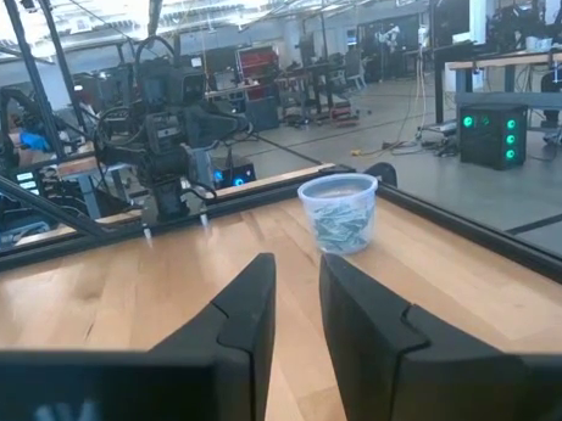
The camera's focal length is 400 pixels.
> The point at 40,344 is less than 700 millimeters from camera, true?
Yes
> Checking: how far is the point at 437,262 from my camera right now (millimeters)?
476 millimeters
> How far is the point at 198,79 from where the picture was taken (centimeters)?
59.9 centimeters
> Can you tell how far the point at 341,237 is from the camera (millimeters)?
524 millimeters
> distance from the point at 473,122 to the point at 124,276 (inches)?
139.2 inches
